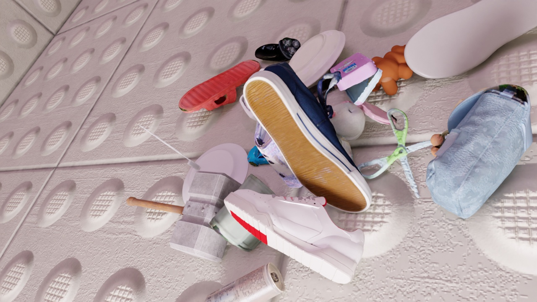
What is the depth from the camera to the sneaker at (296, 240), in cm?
63.6
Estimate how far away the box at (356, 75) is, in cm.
74.4
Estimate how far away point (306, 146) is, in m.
0.592
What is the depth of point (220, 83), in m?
1.014
